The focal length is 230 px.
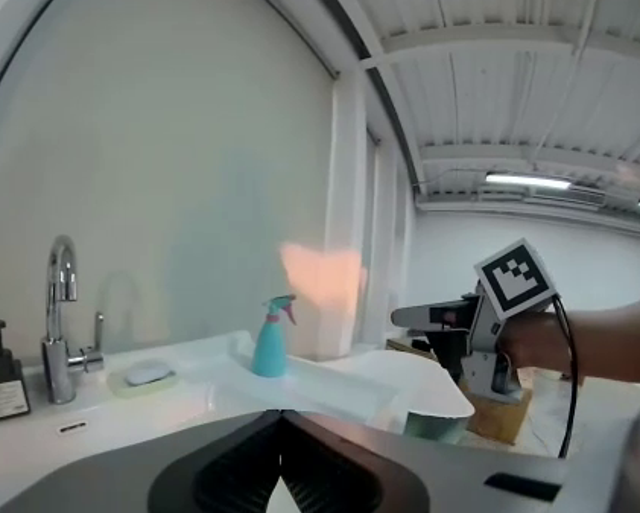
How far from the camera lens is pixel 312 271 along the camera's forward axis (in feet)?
4.439

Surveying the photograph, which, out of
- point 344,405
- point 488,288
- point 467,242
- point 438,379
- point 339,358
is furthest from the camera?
point 467,242

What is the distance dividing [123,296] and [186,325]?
0.715ft

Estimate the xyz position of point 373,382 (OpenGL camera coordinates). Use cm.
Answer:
(13.1, -28.4, -48.1)

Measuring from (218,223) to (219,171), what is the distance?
0.611ft

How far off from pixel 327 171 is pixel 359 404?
1.427 metres

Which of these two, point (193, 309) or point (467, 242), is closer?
point (193, 309)

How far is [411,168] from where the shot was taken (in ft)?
11.580

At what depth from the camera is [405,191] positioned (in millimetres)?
3329

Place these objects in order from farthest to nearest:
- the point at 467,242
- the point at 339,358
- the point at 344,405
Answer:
the point at 467,242 > the point at 339,358 > the point at 344,405

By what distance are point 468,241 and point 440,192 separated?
43.91 inches

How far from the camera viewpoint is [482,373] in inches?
8.12

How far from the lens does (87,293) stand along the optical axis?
35.9 cm

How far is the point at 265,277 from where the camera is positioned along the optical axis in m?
0.964

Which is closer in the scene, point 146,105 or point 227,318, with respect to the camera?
point 146,105

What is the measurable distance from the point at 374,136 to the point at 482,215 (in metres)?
2.963

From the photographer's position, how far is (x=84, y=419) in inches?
6.84

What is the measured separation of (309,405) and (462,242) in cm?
472.6

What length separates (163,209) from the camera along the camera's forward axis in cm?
55.4

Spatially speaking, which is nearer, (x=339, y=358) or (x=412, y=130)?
(x=339, y=358)

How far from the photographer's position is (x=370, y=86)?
187.7cm

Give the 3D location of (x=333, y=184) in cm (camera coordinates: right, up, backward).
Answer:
(9.8, 48.2, -155.8)

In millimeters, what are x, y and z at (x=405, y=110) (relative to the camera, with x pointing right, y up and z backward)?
(909, 1507, -2220)
